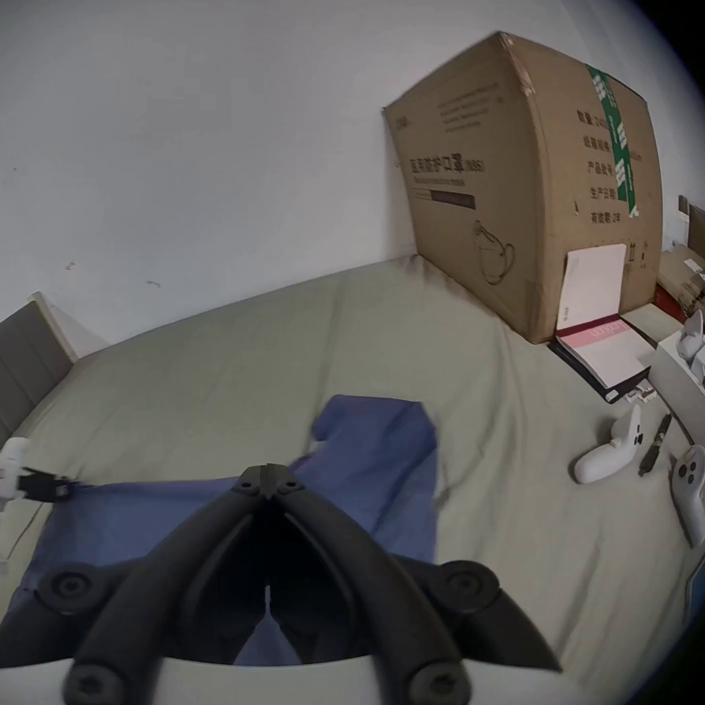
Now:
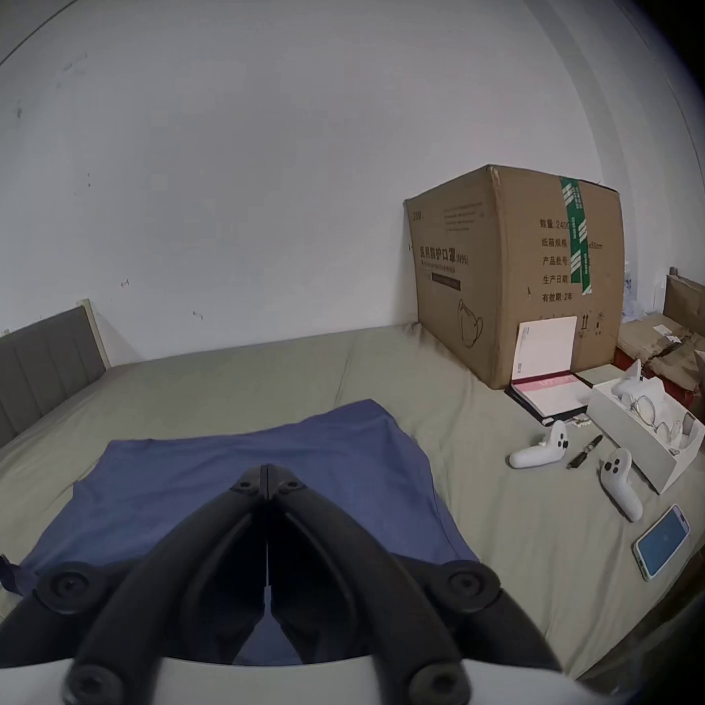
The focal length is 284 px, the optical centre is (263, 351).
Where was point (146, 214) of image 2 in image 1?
[75, 183]
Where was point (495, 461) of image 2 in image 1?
[555, 469]
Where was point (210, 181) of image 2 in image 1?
[139, 127]
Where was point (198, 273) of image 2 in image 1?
[143, 235]
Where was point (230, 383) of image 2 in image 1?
[190, 366]
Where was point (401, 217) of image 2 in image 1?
[380, 129]
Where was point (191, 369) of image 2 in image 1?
[152, 351]
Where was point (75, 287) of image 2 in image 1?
[24, 282]
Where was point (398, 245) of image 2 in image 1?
[381, 163]
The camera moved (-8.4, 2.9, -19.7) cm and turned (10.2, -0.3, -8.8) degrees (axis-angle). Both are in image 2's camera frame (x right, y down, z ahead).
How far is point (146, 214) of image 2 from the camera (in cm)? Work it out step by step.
In image 1: (75, 183)
Lens distortion: too large to triangulate
Depth ≈ 108.9 cm
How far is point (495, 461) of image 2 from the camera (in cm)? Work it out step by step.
In image 1: (555, 469)
Lens distortion: too large to triangulate
Depth ≈ 33.9 cm
